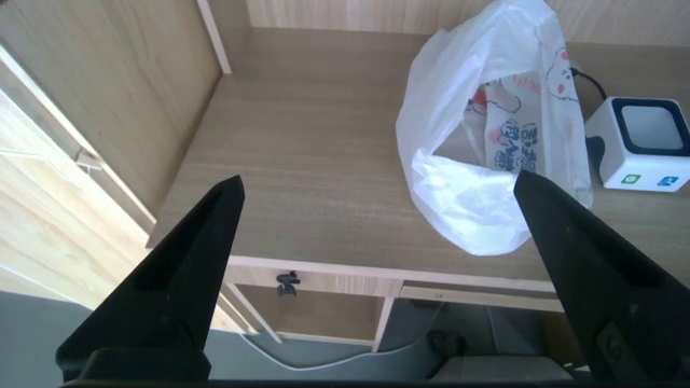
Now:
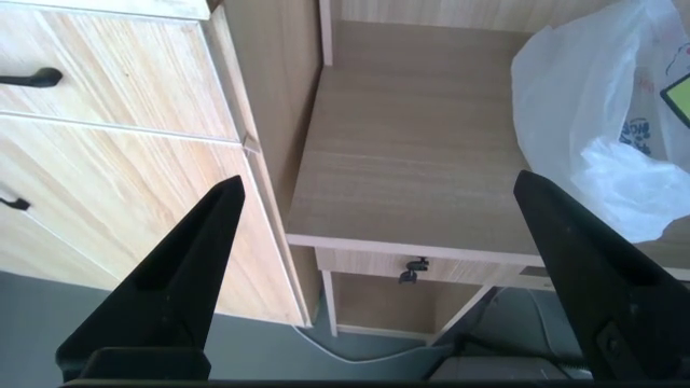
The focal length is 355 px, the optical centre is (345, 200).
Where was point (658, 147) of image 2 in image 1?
[541, 153]
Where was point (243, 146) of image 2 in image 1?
[75, 162]
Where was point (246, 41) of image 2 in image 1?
[46, 58]
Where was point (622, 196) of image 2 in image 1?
[460, 208]
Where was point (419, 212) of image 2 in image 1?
[284, 225]
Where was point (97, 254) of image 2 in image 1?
[16, 266]
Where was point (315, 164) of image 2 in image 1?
[190, 176]
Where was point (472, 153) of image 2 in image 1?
[354, 162]
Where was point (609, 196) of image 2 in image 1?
[448, 208]
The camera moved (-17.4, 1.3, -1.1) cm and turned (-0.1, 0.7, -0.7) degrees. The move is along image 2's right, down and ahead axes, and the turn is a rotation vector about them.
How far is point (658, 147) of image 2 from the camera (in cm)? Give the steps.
Match in image 1: (541, 153)
Lens distortion: small
With the camera's turn undone = (541, 153) rotated by (0.1, -0.7, 0.7) degrees = (536, 155)
Disparity in x = 536 − 658 = -122 px
Pixels from centre = 536 − 345 = 191 px
Depth = (focal length × move right − pixels from centre × move ahead) ÷ disparity = (355 × (-17.4) − 191 × (-1.1)) ÷ (-122) = (-6177 − (-210.1)) ÷ (-122) = -5966.9 ÷ (-122) = 48.9 cm
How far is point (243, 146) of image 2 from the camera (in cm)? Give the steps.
Match in image 1: (75, 162)
Lens distortion: small
With the camera's turn undone = (75, 162) rotated by (0.1, -0.7, 0.7) degrees = (69, 158)
Disparity in x = 69 − 243 = -174 px
Pixels from centre = 69 − 345 = -276 px
Depth = (focal length × move right − pixels from centre × move ahead) ÷ disparity = (355 × (-17.4) − (-276) × (-1.1)) ÷ (-174) = (-6177 − 303.6) ÷ (-174) = -6480.6 ÷ (-174) = 37.2 cm
